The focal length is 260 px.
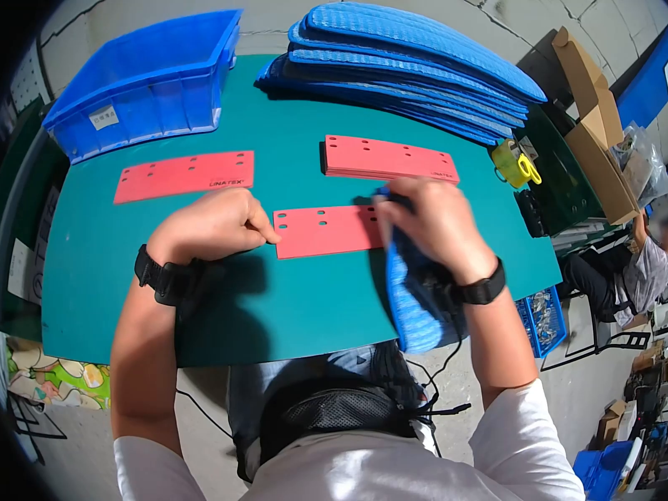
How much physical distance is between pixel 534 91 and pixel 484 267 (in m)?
0.468

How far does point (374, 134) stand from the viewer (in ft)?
1.468

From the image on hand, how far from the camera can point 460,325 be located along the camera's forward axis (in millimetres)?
286

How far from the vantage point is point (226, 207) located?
206 millimetres

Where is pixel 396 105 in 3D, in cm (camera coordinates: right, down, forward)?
(10.9, -27.1, 41.2)

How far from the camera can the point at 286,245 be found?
304 mm

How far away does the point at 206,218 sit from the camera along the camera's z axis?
0.631 ft

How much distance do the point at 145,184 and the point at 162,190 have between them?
34mm

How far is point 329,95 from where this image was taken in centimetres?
39.9

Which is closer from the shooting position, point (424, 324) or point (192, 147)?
point (424, 324)

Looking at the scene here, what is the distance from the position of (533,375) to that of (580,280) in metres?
1.242

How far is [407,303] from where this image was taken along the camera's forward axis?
276 millimetres

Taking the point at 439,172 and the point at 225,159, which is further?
the point at 439,172

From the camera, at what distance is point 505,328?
0.700 ft

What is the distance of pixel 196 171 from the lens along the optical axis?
0.304 m

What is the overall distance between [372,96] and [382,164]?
15.3 centimetres

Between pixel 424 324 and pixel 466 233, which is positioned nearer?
pixel 466 233

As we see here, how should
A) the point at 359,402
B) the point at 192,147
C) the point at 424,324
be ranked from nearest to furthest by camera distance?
the point at 424,324 < the point at 359,402 < the point at 192,147

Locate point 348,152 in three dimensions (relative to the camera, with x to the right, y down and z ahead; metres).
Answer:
(0.019, -0.139, 0.347)

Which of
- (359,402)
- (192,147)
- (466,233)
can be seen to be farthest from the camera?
(192,147)

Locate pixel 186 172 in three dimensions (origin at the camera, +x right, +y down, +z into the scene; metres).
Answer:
(-0.207, -0.106, 0.300)

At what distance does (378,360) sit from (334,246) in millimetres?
296

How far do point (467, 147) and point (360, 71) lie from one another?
0.298 m
